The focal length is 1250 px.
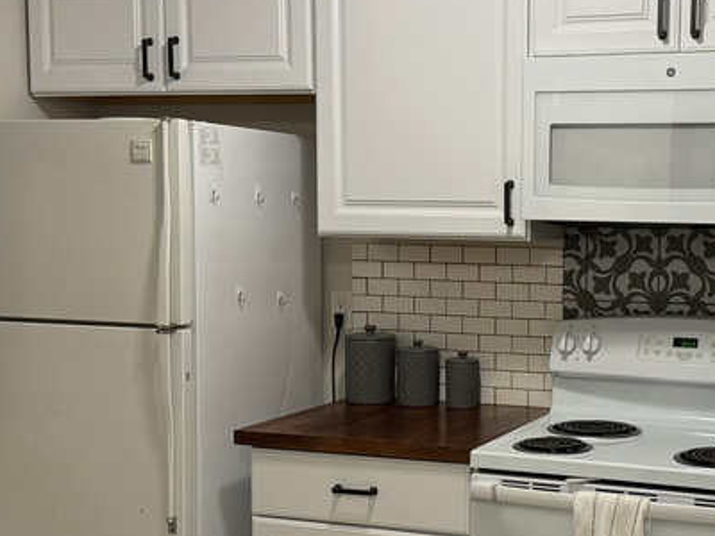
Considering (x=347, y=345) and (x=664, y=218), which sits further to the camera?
(x=347, y=345)

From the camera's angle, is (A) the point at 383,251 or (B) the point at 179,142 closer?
(B) the point at 179,142

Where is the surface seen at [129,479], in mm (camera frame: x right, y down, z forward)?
(-563, 532, 3226)

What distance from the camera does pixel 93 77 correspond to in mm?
3669

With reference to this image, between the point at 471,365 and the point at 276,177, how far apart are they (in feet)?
2.42

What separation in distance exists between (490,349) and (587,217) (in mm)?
700

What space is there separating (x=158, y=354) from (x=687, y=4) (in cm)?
153

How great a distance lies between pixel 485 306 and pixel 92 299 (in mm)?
1063

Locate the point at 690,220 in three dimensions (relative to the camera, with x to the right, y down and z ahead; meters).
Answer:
(0.78, -0.11, 2.87)

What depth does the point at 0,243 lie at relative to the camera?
132 inches

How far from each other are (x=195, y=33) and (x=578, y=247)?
119 cm

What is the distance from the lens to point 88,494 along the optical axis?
328 centimetres

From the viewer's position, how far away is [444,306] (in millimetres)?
3617

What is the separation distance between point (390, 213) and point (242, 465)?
778 mm

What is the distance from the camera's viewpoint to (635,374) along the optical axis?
3.20m

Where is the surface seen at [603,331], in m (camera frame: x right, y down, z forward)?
(0.65, 0.17, 3.28)

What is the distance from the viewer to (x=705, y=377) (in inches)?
122

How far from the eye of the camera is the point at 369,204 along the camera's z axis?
131 inches

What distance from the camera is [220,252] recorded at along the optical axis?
325 cm

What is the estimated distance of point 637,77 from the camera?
291 cm
